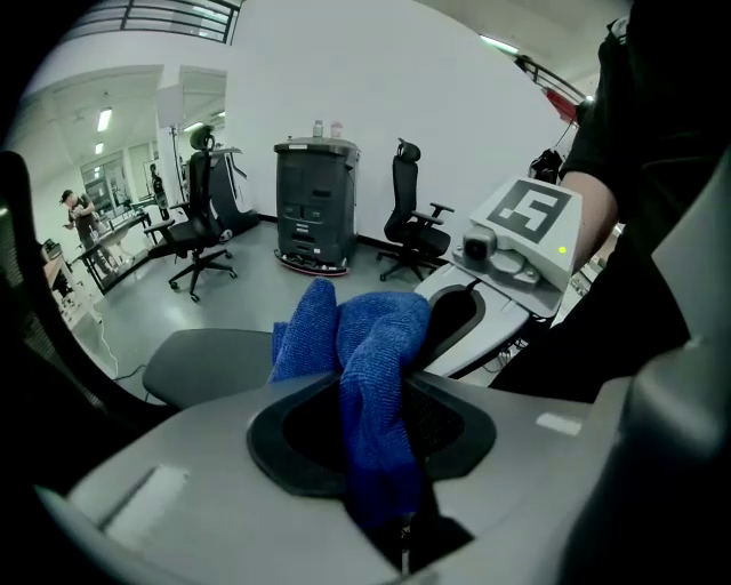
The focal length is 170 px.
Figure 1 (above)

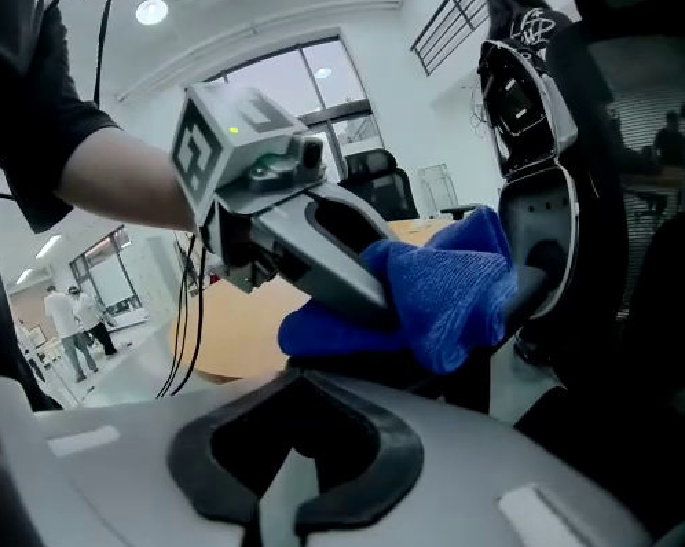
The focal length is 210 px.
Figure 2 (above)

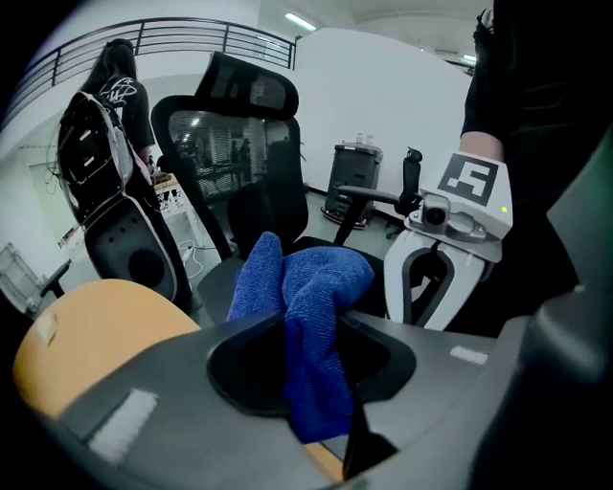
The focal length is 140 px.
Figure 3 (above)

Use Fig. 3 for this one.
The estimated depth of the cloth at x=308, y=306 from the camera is 8 cm.
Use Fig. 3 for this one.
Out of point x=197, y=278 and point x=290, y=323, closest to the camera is point x=290, y=323.
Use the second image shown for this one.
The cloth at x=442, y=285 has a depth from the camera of 9 cm.
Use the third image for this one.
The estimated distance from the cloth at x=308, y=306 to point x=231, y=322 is 4 cm.
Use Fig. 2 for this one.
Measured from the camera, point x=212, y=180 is 9 cm away.
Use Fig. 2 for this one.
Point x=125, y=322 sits 336 cm from the camera.
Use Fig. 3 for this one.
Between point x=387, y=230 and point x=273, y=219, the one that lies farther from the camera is point x=387, y=230.
